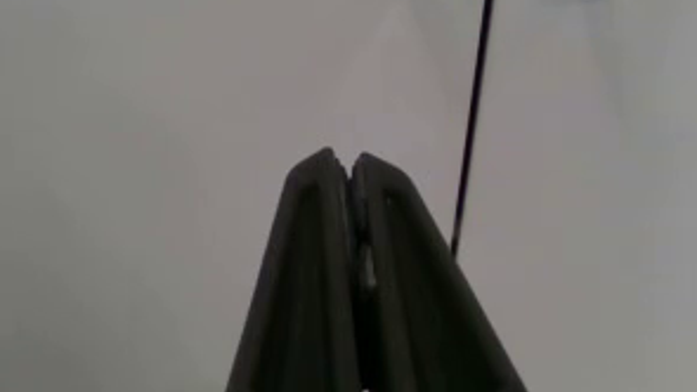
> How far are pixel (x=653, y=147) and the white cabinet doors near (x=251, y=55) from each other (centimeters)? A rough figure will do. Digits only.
22
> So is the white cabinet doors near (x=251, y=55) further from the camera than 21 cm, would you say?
yes
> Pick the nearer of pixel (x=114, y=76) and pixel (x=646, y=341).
pixel (x=114, y=76)
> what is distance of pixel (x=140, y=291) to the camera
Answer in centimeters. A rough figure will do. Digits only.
51
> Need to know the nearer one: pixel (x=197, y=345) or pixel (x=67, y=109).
pixel (x=67, y=109)
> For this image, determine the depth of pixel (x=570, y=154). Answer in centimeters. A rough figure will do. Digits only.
42
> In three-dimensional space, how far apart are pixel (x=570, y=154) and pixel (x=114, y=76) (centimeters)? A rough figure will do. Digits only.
25
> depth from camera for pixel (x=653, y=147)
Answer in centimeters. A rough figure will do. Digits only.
42
